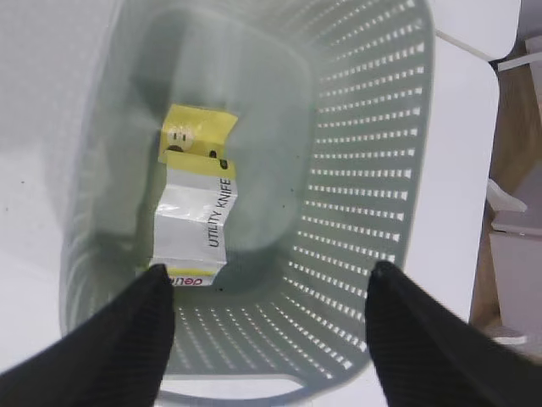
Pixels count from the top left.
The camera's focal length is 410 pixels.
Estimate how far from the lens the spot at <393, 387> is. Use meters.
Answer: 0.101 m.
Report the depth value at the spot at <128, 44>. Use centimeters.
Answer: 23.3 cm.
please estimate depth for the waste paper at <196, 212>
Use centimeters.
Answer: 22.1 cm.
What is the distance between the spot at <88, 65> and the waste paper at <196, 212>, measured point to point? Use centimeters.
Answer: 9.6 cm.
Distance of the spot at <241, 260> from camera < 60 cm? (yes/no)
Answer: Yes.
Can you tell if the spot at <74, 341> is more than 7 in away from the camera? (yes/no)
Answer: No.
